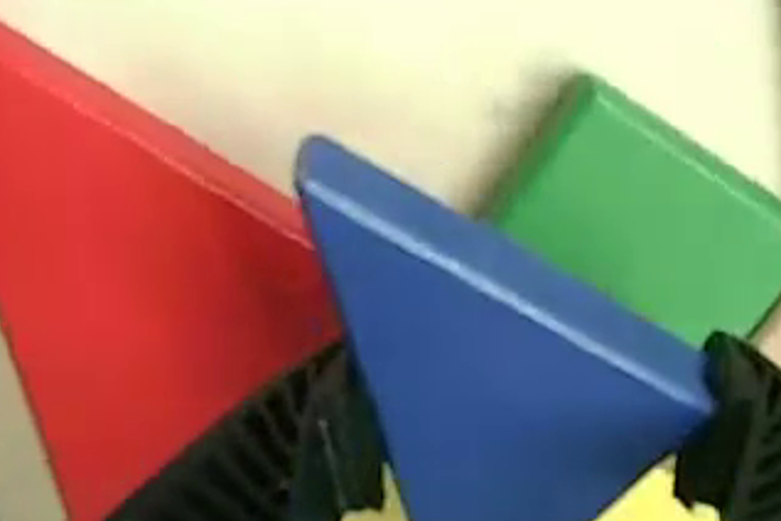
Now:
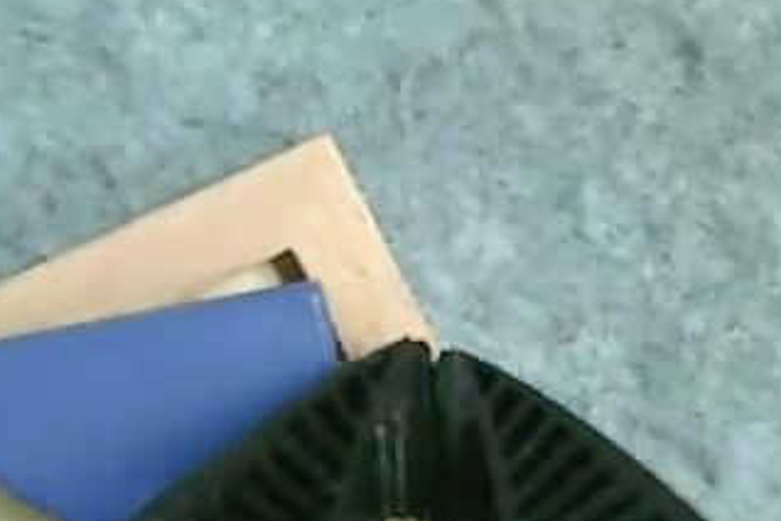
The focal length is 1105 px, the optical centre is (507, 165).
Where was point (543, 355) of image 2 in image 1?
out of view
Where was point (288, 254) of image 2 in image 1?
out of view
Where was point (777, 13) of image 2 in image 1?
out of view
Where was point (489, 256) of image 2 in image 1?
out of view
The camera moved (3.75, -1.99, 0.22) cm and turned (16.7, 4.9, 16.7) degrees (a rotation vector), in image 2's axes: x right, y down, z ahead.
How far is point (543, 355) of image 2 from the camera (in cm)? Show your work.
Same point in image 1: out of view, so can't triangulate
Depth by eye ≈ 13.9 cm
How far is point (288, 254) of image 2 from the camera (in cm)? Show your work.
Same point in image 1: out of view, so can't triangulate
Depth by eye ≈ 12.7 cm
